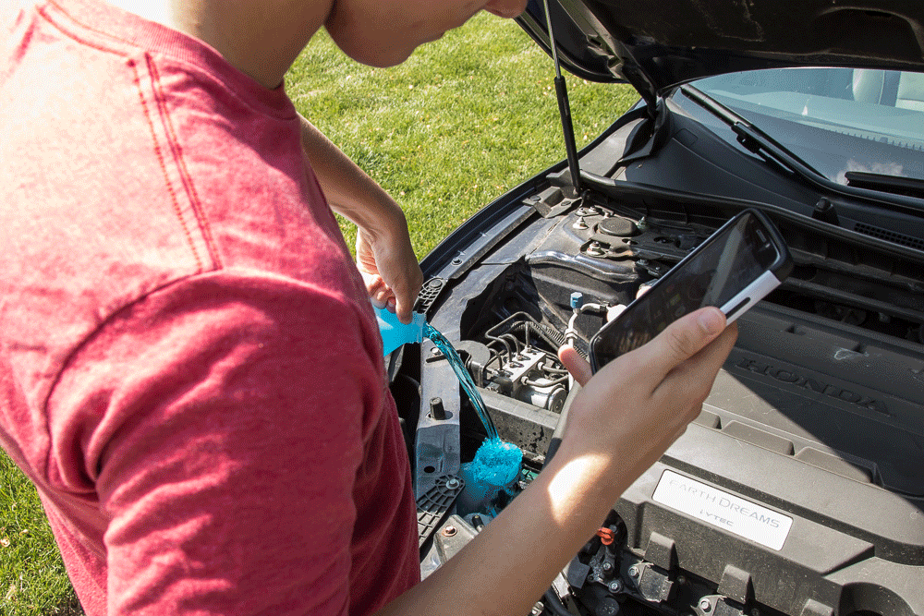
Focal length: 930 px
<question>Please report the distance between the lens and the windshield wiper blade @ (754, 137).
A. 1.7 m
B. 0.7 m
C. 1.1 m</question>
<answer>A</answer>
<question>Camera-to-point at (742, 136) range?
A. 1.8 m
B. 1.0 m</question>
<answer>A</answer>
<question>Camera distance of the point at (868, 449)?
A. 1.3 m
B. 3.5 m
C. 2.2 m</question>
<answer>A</answer>
